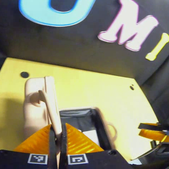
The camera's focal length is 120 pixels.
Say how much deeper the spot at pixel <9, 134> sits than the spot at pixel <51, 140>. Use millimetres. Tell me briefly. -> 219 millimeters farther.
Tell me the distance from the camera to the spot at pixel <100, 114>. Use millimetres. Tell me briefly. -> I'd say 500 millimeters.
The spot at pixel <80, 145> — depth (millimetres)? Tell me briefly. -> Roughly 93 millimeters from the viewpoint.
